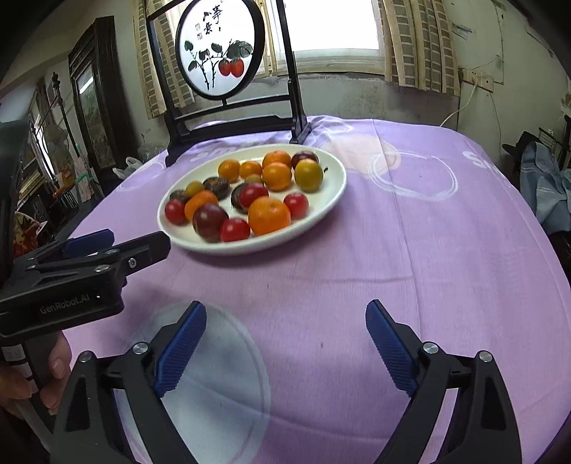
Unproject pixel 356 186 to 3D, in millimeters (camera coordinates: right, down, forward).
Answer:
(95, -78, 284)

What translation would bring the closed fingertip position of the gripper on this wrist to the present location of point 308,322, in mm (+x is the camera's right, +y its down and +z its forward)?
(16, 25, 35)

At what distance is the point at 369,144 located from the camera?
360 mm

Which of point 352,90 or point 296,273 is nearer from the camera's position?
point 296,273

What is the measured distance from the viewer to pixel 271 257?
0.717ft

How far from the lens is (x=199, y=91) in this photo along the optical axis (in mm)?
424

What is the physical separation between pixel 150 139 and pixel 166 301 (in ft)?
5.156

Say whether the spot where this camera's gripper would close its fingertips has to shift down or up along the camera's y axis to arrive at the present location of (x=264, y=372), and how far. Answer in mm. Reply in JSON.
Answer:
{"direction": "down", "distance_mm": 57}

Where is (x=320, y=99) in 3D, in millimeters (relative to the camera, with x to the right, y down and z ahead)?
(162, -685, 878)

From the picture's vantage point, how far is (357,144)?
367mm

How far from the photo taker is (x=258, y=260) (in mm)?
217

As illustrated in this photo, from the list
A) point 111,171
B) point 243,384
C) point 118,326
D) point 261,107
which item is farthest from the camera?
point 111,171

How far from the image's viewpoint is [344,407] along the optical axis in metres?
0.113

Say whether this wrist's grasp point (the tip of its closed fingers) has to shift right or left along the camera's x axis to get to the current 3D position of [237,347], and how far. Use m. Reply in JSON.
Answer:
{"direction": "left", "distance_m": 0.040}

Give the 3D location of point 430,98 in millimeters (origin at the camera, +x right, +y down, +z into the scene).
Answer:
(659, -664, 679)

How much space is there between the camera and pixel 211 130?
48.1cm

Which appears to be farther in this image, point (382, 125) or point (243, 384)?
point (382, 125)

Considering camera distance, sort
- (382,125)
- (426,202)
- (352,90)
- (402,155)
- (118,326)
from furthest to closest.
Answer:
(352,90), (382,125), (402,155), (426,202), (118,326)

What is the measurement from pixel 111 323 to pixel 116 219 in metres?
0.245

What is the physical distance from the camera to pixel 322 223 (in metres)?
0.243

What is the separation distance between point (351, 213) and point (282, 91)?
959 millimetres

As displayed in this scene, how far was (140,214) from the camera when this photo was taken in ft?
1.071

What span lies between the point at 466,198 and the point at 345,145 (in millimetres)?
237

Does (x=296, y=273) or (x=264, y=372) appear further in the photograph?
(x=296, y=273)

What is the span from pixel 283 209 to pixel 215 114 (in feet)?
3.784

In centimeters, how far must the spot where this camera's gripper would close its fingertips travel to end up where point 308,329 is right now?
4.6

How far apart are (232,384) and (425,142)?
1.631ft
